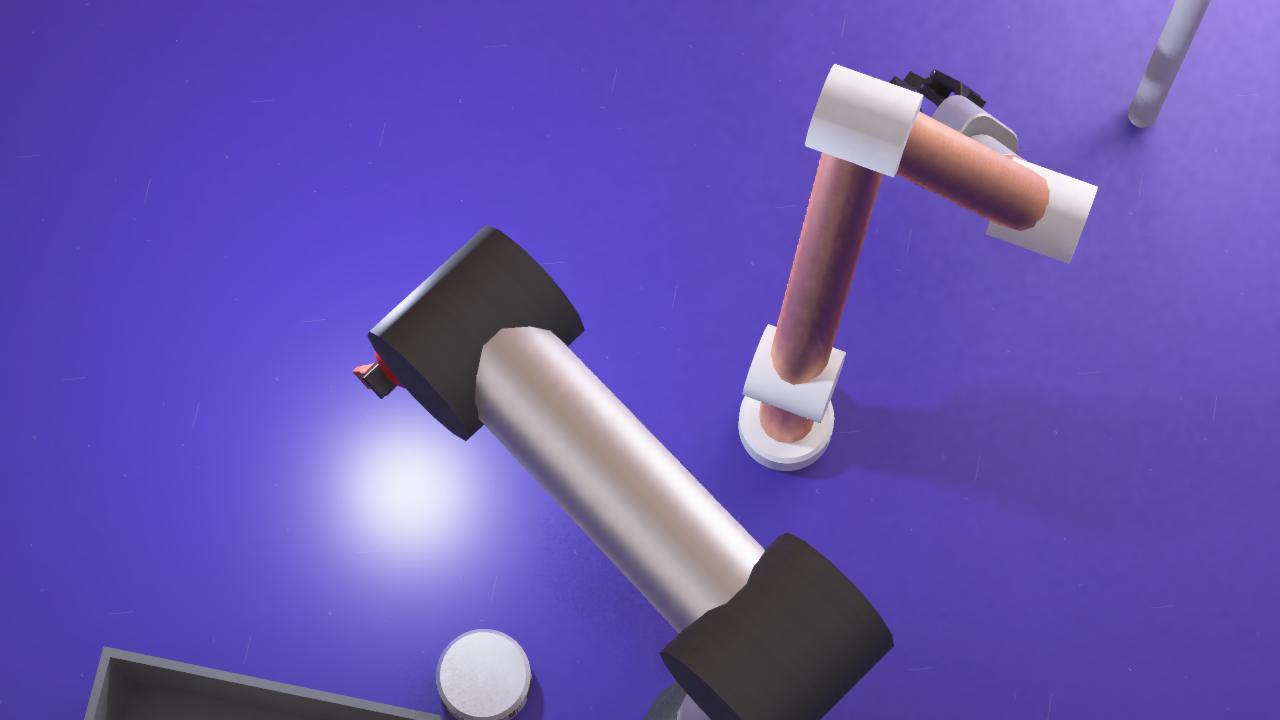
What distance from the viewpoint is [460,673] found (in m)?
2.500

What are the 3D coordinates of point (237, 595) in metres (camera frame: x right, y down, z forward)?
(-0.369, 0.216, 2.557)

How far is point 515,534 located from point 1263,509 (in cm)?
69.1

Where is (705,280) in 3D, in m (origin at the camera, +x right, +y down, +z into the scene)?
(0.062, -0.075, 2.647)

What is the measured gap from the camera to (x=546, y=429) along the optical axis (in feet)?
6.522

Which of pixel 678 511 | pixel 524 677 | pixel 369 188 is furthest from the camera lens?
pixel 369 188

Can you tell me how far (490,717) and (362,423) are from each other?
311 millimetres

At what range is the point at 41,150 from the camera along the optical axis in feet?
8.818

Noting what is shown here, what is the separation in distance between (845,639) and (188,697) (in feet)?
2.799

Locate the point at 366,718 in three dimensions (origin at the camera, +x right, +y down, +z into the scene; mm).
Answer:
(-240, 315, 2453)

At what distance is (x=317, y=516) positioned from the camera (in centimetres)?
257.9

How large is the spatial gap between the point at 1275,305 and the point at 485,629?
0.806 m

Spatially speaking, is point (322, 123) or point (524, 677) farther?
point (322, 123)

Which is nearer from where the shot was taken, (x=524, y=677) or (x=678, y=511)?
(x=678, y=511)

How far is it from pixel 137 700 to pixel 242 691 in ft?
0.427

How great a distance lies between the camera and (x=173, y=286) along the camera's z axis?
104.18 inches

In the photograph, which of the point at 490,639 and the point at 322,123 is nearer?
the point at 490,639

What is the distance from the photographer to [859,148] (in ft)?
6.956

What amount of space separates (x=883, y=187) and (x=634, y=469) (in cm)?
79.2

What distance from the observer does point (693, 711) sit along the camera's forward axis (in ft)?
7.116

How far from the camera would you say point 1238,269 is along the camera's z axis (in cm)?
264.9

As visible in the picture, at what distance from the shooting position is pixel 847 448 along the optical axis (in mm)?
2598

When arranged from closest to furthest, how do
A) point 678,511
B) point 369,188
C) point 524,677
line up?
1. point 678,511
2. point 524,677
3. point 369,188
